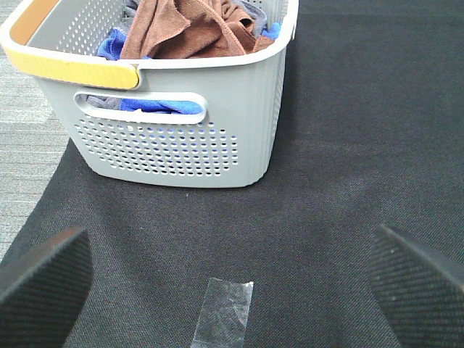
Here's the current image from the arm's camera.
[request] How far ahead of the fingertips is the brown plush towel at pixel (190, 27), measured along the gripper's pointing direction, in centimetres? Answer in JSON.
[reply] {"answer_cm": 38}
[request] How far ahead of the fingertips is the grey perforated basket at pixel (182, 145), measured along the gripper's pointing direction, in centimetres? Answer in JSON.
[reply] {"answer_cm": 24}
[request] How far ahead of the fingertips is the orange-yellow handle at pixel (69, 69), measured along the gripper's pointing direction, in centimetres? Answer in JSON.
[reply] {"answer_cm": 20}
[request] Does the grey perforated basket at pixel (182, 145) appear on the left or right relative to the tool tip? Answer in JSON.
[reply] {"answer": "left"}
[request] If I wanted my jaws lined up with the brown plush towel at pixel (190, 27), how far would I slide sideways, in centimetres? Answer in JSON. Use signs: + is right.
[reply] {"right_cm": -5}
